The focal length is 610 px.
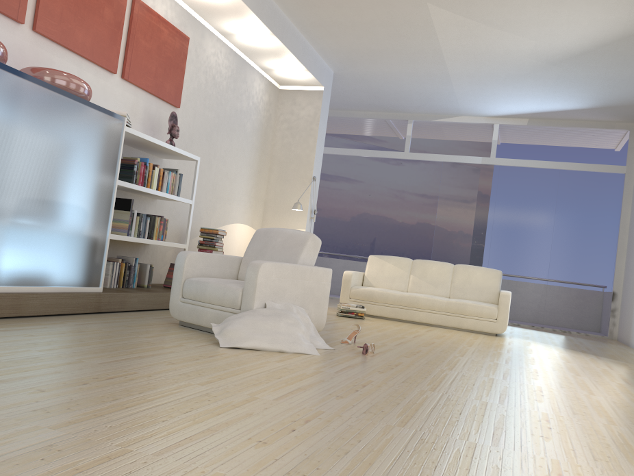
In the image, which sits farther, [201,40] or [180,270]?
[201,40]

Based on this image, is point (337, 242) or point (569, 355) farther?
point (337, 242)

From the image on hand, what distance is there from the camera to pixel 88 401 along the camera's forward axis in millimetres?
2184

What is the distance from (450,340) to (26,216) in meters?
4.11

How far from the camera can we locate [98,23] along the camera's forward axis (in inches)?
210

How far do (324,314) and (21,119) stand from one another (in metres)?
2.55

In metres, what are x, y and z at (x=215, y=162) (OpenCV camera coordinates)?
(-1.28, -0.95, 7.64)

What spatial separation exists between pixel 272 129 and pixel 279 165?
0.55 meters

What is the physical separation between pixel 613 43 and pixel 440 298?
3.63m

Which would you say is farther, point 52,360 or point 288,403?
point 52,360

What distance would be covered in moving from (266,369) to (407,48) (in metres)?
5.95

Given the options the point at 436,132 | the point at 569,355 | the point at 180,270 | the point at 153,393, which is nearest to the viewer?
the point at 153,393

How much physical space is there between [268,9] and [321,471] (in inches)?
244

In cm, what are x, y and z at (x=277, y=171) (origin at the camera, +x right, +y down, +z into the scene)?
(-59, -100, 918)

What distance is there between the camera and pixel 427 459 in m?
2.00

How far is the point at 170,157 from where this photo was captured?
252 inches

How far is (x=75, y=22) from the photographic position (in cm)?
508

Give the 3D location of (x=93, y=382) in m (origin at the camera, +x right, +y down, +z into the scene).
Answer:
(-0.91, 0.59, 2.48)

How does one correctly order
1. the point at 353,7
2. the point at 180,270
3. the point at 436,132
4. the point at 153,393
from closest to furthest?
the point at 153,393 → the point at 180,270 → the point at 353,7 → the point at 436,132

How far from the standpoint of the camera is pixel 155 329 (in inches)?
168

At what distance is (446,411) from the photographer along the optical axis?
2776 millimetres

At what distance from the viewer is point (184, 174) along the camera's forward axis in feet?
22.9

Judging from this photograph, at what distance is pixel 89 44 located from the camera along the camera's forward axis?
5.26 metres
